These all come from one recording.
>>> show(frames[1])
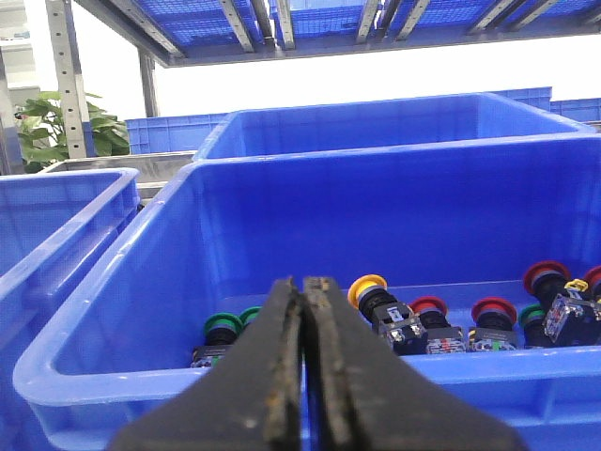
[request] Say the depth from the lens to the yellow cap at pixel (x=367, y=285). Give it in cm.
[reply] From the lens, the yellow cap at pixel (x=367, y=285) is about 43.5 cm away.
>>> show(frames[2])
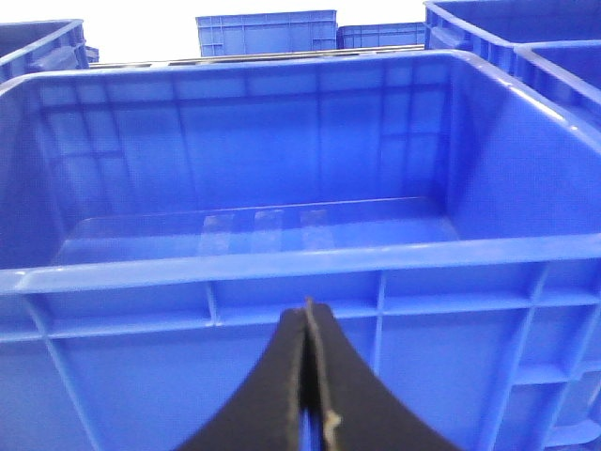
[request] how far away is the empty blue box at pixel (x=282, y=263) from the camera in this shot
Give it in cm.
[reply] The estimated depth of the empty blue box at pixel (x=282, y=263) from the camera is 16.7 cm.
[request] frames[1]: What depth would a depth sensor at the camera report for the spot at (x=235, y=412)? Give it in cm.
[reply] The depth of the spot at (x=235, y=412) is 6.1 cm.
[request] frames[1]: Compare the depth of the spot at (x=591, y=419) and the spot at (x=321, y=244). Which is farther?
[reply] For the spot at (x=591, y=419) versus the spot at (x=321, y=244), the deeper object is the spot at (x=321, y=244).
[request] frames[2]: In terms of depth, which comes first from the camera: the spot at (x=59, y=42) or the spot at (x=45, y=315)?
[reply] Measured from the camera, the closer of the spot at (x=59, y=42) and the spot at (x=45, y=315) is the spot at (x=45, y=315).
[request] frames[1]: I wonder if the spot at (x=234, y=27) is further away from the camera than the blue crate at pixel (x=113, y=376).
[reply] yes
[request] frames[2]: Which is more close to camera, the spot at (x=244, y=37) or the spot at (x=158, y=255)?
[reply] Between the spot at (x=158, y=255) and the spot at (x=244, y=37), the nearer to the camera turns out to be the spot at (x=158, y=255).
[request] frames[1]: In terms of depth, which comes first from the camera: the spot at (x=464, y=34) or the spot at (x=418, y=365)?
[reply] When the spot at (x=464, y=34) and the spot at (x=418, y=365) are compared by distance to the camera, the closer is the spot at (x=418, y=365).
